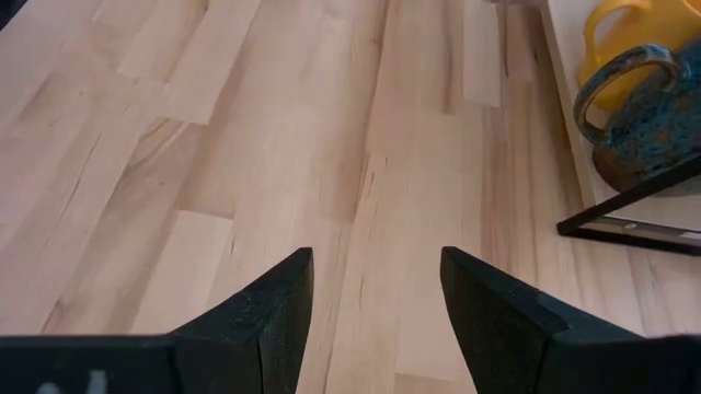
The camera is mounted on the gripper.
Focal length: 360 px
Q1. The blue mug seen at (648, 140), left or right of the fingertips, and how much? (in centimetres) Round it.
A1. Right by 19 cm

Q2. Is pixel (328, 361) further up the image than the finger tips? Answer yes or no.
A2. No

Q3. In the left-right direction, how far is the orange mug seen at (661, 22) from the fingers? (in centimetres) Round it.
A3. Right by 23 cm

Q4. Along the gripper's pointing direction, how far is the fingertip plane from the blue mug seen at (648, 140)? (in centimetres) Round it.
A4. About 14 cm

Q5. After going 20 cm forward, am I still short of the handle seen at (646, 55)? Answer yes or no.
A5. No

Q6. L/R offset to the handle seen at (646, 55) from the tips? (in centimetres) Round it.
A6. Right by 17 cm

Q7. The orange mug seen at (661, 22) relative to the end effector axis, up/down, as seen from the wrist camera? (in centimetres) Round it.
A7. Up by 9 cm

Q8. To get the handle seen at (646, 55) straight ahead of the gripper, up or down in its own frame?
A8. Up

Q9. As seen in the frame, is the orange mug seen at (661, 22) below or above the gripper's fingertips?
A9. Above

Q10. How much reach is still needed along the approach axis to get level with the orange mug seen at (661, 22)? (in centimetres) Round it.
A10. About 20 cm

